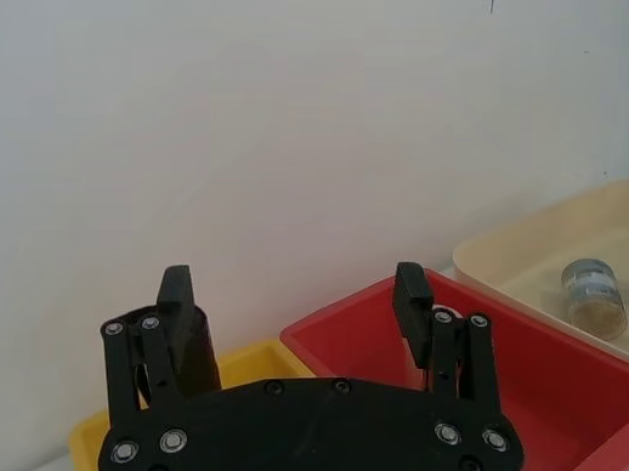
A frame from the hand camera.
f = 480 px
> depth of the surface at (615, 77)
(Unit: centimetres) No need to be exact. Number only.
72
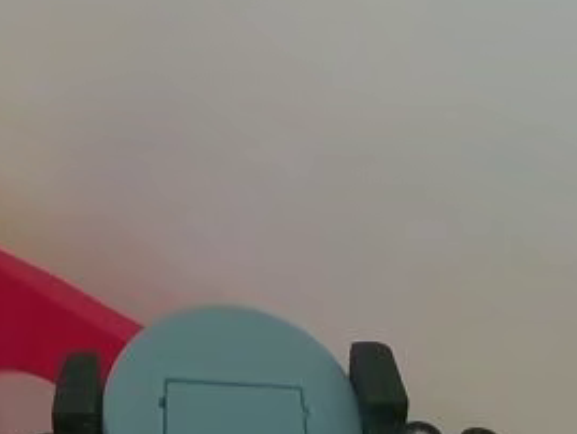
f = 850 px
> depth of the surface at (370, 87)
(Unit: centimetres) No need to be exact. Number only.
36
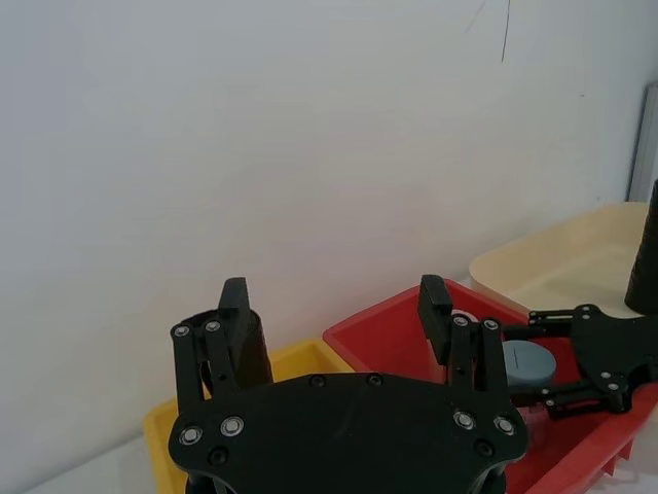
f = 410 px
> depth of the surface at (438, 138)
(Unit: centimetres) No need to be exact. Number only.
51
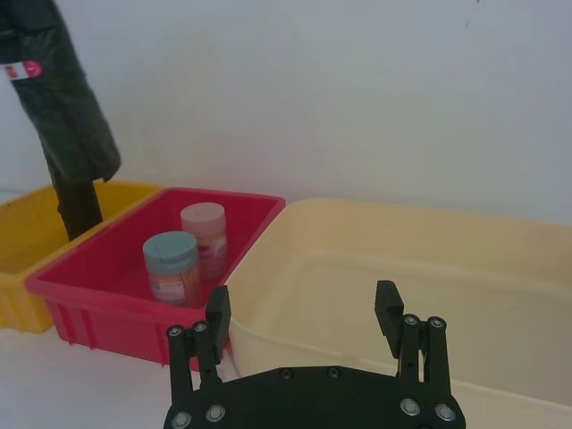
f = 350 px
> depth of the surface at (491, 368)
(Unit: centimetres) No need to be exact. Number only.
30
